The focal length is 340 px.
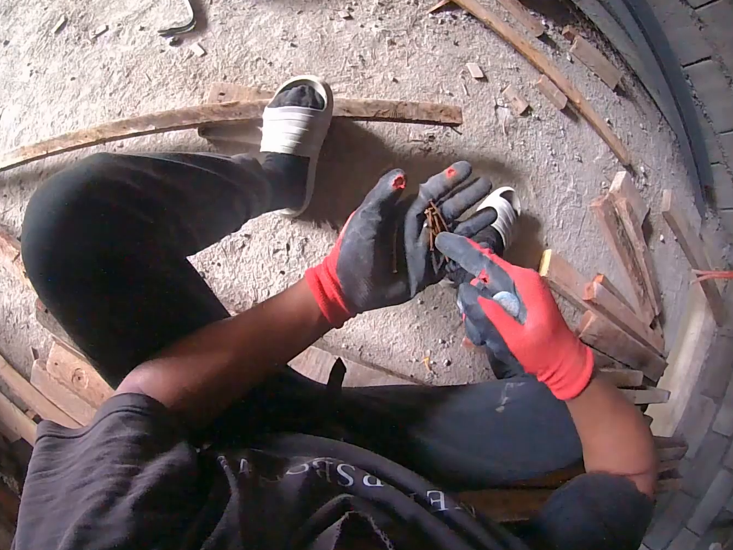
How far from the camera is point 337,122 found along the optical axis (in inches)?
26.77

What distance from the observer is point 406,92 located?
70.5 cm

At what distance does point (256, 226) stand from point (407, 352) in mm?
441

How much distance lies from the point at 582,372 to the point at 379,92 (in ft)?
2.269

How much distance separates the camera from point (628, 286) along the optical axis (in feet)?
2.927

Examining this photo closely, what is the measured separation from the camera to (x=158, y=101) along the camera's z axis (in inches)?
23.03

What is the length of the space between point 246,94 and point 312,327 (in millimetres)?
534

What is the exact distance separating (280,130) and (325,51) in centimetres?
30.1

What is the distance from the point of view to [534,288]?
24.6 centimetres

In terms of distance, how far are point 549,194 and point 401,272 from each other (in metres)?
0.726

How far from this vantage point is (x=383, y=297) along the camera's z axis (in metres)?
0.326

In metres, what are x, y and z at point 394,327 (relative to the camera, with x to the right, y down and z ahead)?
(0.063, 0.119, 0.752)

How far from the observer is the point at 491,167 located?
771 millimetres

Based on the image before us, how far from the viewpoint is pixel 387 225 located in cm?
31.0

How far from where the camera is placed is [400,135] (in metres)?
0.709

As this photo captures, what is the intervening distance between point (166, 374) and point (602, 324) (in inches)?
41.19

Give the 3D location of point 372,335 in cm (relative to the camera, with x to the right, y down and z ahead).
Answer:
(1.4, 13.6, 75.1)

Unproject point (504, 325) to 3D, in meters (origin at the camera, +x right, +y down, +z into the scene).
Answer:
(0.105, 0.039, 0.240)
